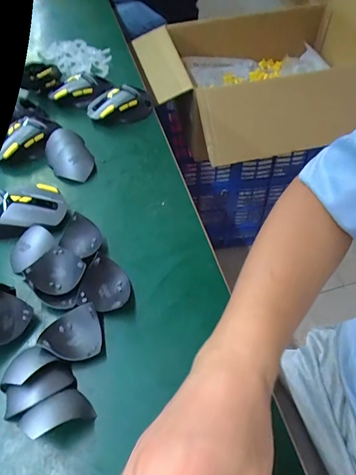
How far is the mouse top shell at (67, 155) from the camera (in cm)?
54.5
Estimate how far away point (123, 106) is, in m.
0.612
